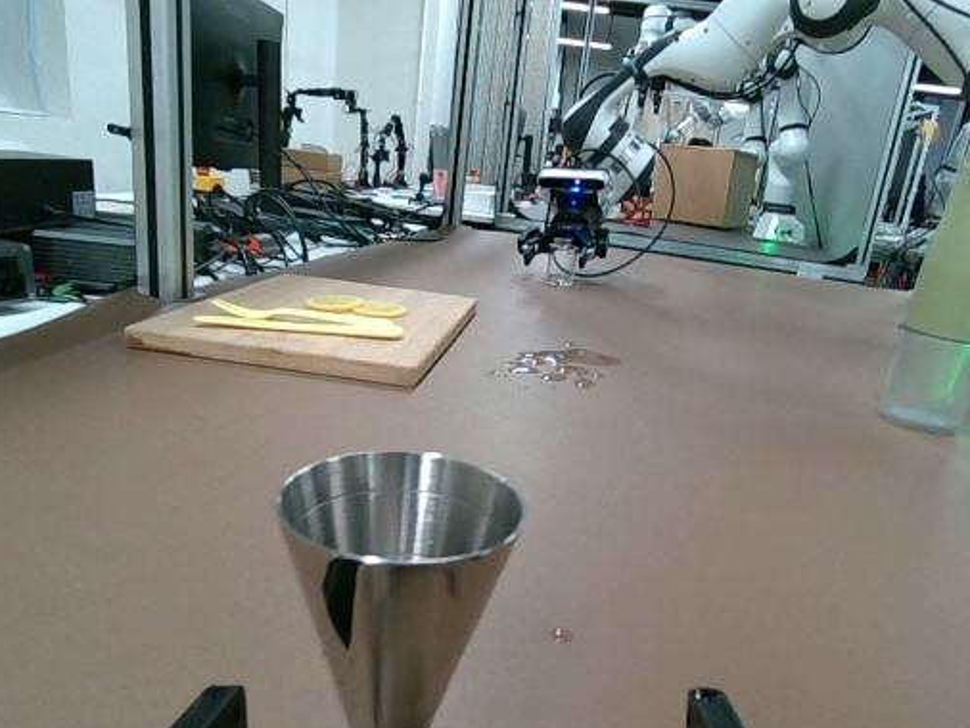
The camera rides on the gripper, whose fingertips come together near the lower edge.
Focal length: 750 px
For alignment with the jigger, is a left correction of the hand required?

yes

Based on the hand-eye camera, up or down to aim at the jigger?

up

